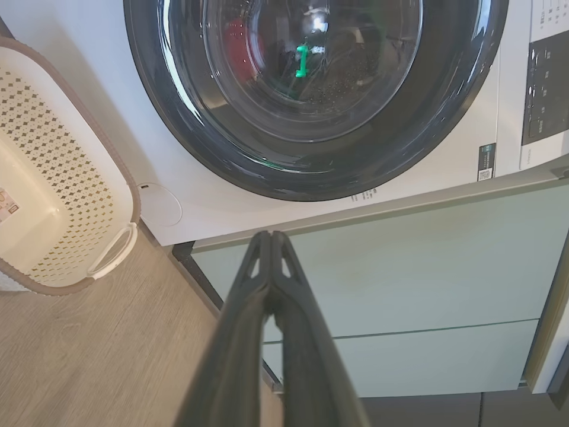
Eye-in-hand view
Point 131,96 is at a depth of 471 mm.
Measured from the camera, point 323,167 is 470 mm away.
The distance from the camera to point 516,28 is 350 mm.
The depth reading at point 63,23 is 415 mm.
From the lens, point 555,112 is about 421 mm away.
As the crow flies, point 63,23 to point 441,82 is 564 mm.
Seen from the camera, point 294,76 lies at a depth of 441 mm.
